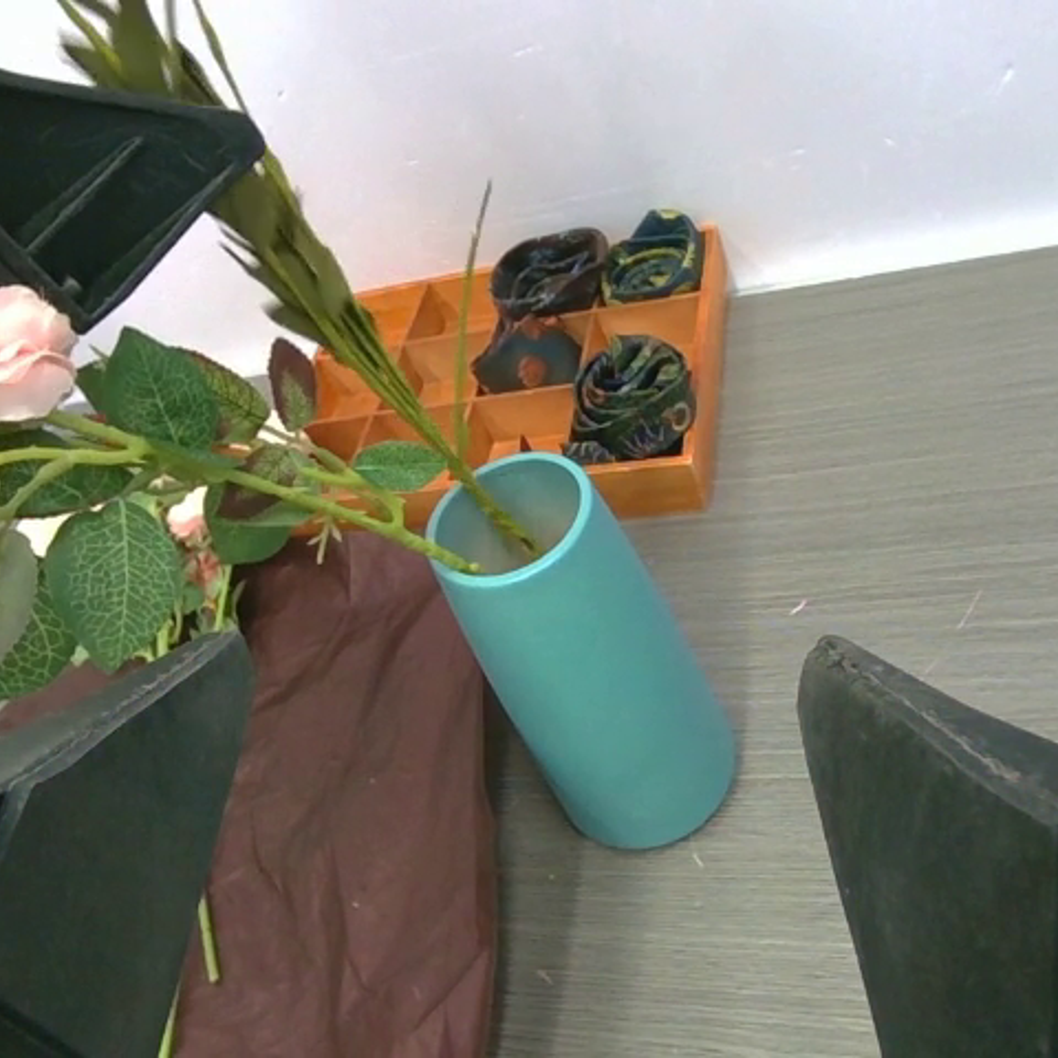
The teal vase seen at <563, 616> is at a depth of 0.362 metres.
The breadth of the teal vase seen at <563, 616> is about 0.083 metres.
